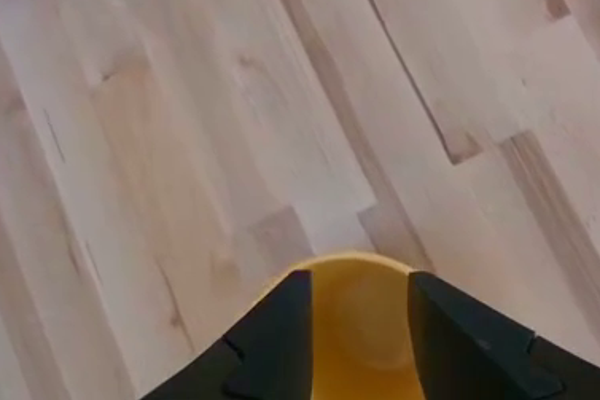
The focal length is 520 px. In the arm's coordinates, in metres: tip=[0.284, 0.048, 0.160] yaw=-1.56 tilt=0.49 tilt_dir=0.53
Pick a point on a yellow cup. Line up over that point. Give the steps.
Yellow cup: at (366, 308)
Going straight down, the gripper lands at: (428, 258)
Error right in the image: about -0.032 m
Error up in the image: about -0.027 m
Image right, in the arm's axes = (cos(yaw), sin(yaw)) = (cos(-1.56), sin(-1.56)) = (0.011, -1.000)
Image up, in the arm's axes = (-sin(yaw), cos(yaw)) = (1.000, 0.011)
Move = error right * image right + error up * image up = -0.032 * (0.011, -1.000) + (-0.027) * (1.000, 0.011) = (-0.027, 0.032) m
New position = tip + move = (0.284, 0.048) + (-0.027, 0.032) = (0.257, 0.080) m
Length of the move = sqrt((-0.027)^2 + 0.032^2) = 0.042 m
Lined up already (within 0.02 m)? 0.042 >= 0.02, so no
